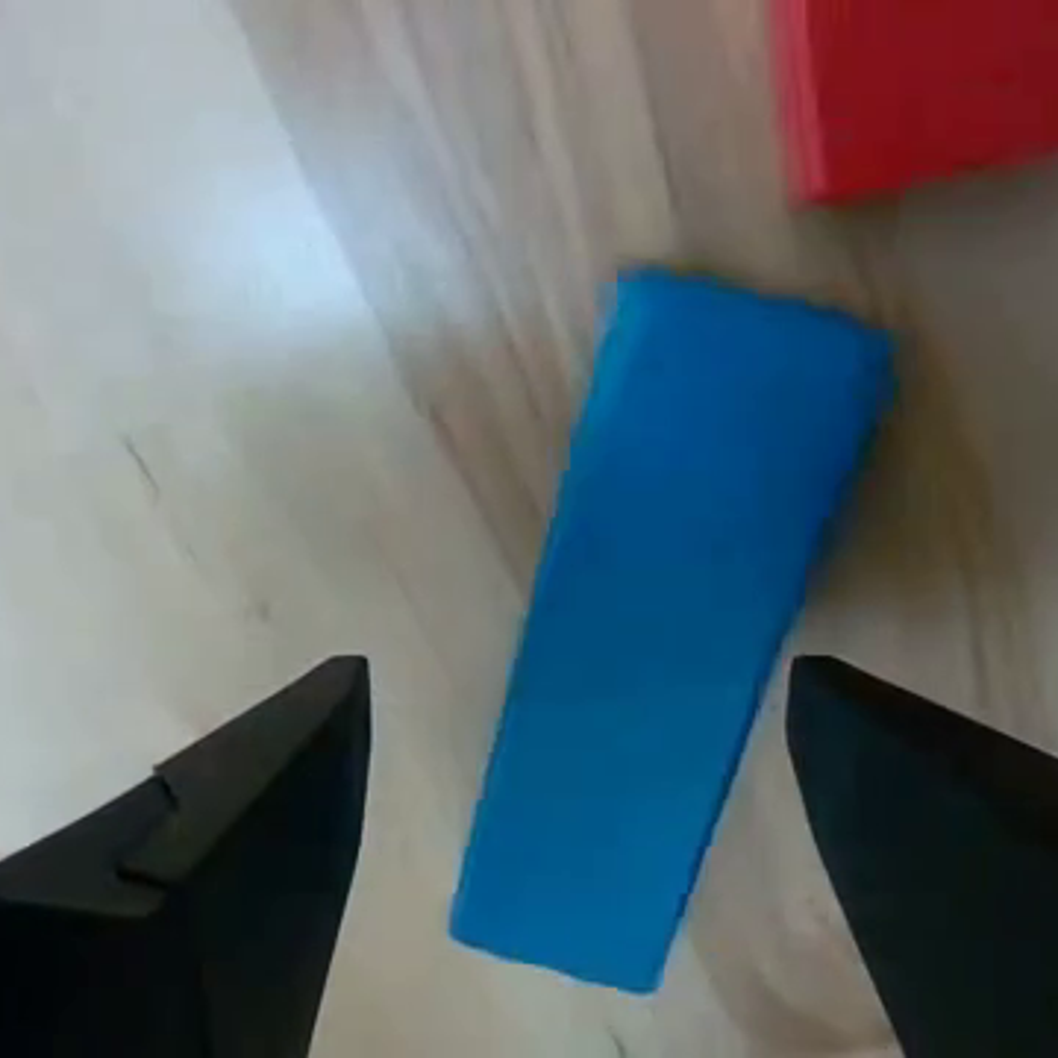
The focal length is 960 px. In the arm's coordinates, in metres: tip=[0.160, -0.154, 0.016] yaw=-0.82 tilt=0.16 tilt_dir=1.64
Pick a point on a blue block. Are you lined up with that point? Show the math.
Blue block: pixel (668, 621)
Going straight down, the gripper lands at: (575, 681)
Error right in the image ≈ 0.011 m
Error up in the image ≈ 0.009 m
Image right, in the arm's axes = (cos(yaw), sin(yaw)) = (cos(-0.82), sin(-0.82)) = (0.682, -0.731)
Image up, in the arm's axes = (-sin(yaw), cos(yaw)) = (0.731, 0.682)
Move = error right × image right + error up × image up = 0.011 × (0.682, -0.731) + 0.009 × (0.731, 0.682) = (0.014, -0.002) m
Target = tip + move = (0.160, -0.154) + (0.014, -0.002) = (0.174, -0.156) m
Length of the move = √(0.014² + (-0.002)²) = 0.014 m
Lined up (within 0.02 m)? 0.014 < 0.02, so yes
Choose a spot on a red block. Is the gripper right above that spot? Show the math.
Red block: pixel (953, 92)
Going straight down, the gripper lands at: (575, 681)
Error right in the image ≈ 0.034 m
Error up in the image ≈ 0.064 m
Image right, in the arm's axes = (cos(yaw), sin(yaw)) = (cos(-0.82), sin(-0.82)) = (0.682, -0.731)
Image up, in the arm's axes = (-sin(yaw), cos(yaw)) = (0.731, 0.682)
Move = error right × image right + error up × image up = 0.034 × (0.682, -0.731) + 0.064 × (0.731, 0.682) = (0.070, 0.019) m
Target = tip + move = (0.160, -0.154) + (0.070, 0.019) = (0.230, -0.135) m
Length of the move = √(0.070² + 0.019²) = 0.073 m
Lined up (within 0.02 m)? 0.073 ≥ 0.02, so no
